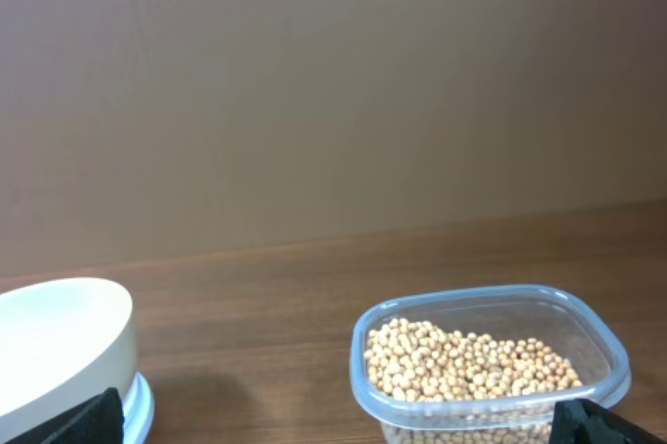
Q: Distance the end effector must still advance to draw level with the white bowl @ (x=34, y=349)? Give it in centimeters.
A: 22.9cm
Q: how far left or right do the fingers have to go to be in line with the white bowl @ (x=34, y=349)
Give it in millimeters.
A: 254mm left
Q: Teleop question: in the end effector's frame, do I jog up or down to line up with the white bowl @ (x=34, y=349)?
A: down
